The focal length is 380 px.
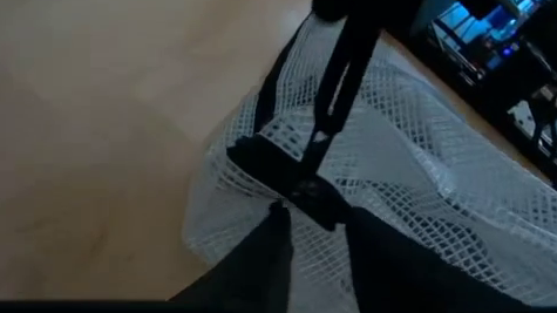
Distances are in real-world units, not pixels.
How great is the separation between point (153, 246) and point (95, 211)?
0.081 feet

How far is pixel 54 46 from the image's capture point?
0.566ft

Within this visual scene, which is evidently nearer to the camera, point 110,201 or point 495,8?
point 110,201

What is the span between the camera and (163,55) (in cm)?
21.1

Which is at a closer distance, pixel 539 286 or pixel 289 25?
pixel 539 286

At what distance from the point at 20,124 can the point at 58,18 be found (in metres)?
0.07

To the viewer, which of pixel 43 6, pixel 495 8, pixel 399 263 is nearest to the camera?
pixel 399 263

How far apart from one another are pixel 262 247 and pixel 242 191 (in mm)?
33

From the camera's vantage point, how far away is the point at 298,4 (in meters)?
0.37

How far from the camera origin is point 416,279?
0.06m

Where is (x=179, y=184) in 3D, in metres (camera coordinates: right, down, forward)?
(-0.043, 0.012, 0.167)

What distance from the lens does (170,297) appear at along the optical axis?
0.14 m

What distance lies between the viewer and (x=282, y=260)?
0.257ft

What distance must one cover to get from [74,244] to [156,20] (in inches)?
5.84

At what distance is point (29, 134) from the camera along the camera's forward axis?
0.465 feet

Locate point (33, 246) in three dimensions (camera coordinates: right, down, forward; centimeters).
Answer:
(-7.9, 2.9, 12.1)

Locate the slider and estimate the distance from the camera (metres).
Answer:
(299, 184), 0.105 metres

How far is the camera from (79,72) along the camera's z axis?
0.17 metres

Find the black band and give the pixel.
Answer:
[269,168]
